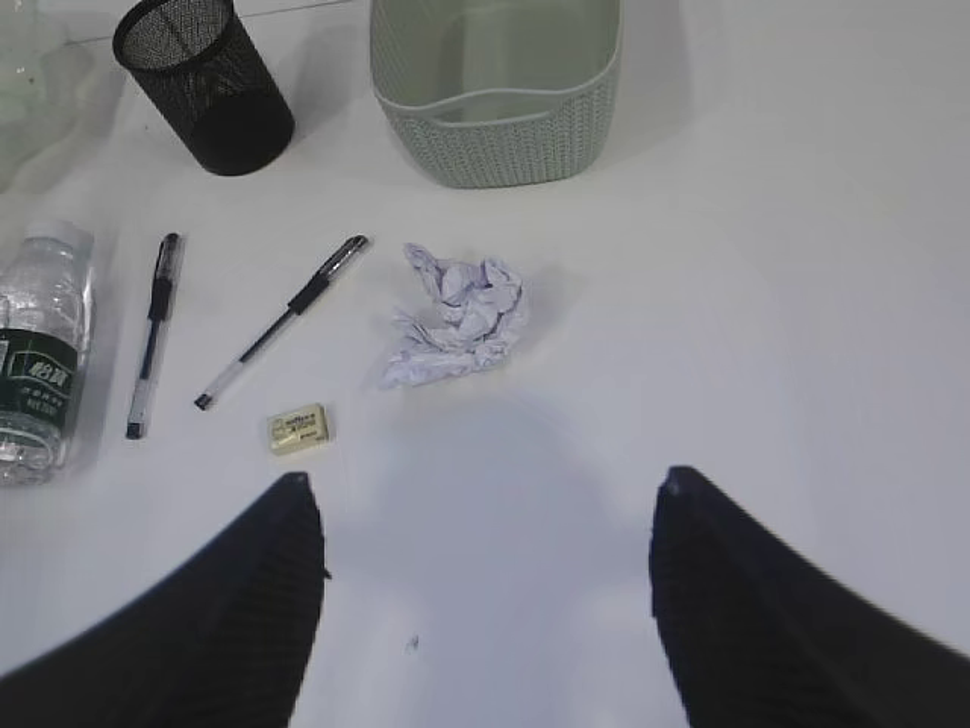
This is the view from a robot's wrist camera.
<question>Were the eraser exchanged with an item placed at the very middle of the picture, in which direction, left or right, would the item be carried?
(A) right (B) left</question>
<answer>(B) left</answer>
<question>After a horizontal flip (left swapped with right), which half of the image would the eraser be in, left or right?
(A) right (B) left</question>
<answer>(A) right</answer>
